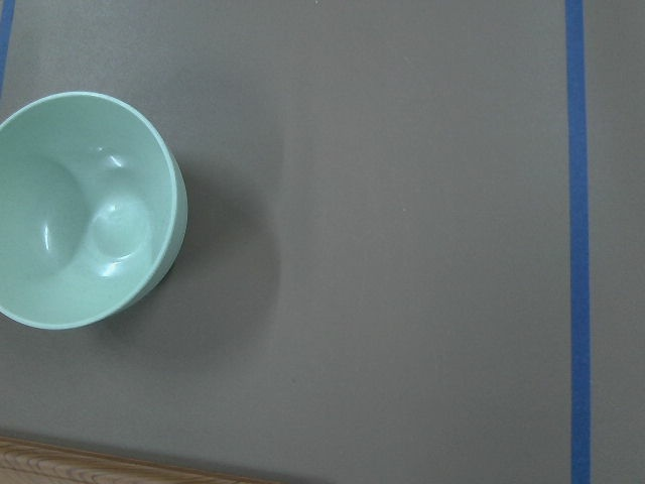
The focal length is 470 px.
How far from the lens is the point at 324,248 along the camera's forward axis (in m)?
0.297

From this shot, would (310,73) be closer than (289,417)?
No

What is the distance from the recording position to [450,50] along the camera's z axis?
30.2 cm

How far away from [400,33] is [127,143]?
19.0 cm

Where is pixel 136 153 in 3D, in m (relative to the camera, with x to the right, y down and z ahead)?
(-0.118, -0.058, 0.298)

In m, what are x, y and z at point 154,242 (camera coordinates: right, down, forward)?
(-0.109, -0.001, 0.305)

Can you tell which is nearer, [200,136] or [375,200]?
[375,200]

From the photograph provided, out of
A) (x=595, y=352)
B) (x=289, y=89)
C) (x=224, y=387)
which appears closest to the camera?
(x=595, y=352)

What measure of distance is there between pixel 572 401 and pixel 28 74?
1.404ft

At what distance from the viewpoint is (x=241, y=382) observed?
293 mm

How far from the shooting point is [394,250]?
0.290 m

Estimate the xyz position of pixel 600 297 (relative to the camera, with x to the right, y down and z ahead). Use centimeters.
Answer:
(15.9, 3.1, 26.8)

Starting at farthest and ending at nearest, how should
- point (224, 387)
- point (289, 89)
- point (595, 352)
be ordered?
point (289, 89) → point (224, 387) → point (595, 352)

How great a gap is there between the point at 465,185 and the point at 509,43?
0.096 meters

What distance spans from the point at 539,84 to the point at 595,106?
3.5 cm

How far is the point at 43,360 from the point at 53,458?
0.207ft

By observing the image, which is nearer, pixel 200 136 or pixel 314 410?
pixel 314 410

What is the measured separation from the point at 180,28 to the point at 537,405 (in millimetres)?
339

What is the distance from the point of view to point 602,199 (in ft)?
0.904

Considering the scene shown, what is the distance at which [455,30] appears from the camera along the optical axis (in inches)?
11.93

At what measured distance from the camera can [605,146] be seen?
0.916 feet

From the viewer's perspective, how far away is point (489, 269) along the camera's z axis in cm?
28.0

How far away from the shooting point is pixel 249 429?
0.946 feet
